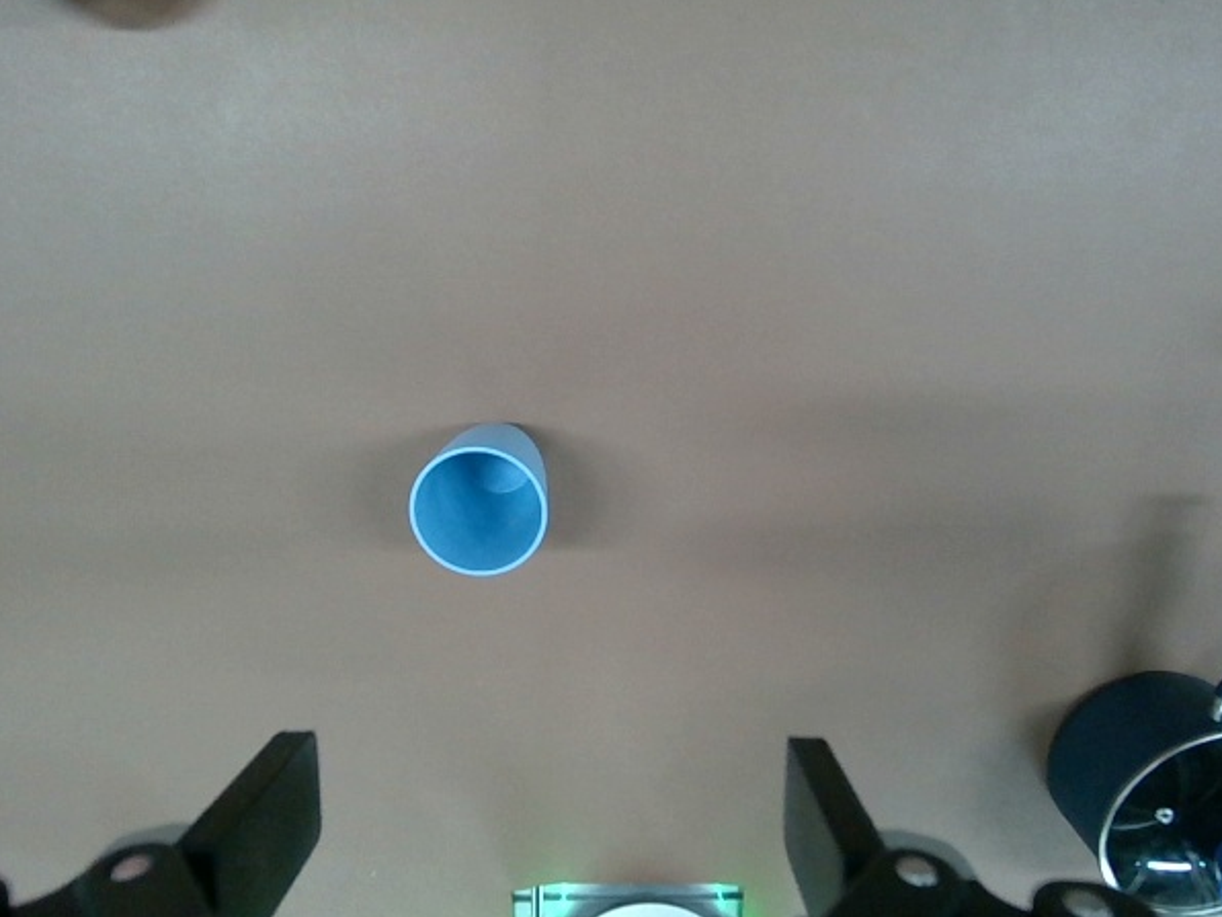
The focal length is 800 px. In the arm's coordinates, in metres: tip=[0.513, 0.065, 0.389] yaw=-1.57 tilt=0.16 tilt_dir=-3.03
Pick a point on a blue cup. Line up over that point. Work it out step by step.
Blue cup: at (480, 493)
Spot straight below the gripper: (579, 397)
Offset right in the image ≈ -0.068 m
Offset up in the image ≈ -0.062 m
Image right, in the arm's axes = (cos(yaw), sin(yaw)) = (cos(-1.57), sin(-1.57)) = (0.001, -1.000)
Image up, in the arm's axes = (-sin(yaw), cos(yaw)) = (1.000, 0.001)
Move = offset right × image right + offset up × image up = -0.068 × (0.001, -1.000) + (-0.062) × (1.000, 0.001) = (-0.062, 0.068) m
Goal = tip + move = (0.513, 0.065) + (-0.062, 0.068) = (0.451, 0.133) m
Distance to move = √((-0.062)² + 0.068²) = 0.092 m
Lined up already (within 0.02 m)? 0.092 ≥ 0.02, so no
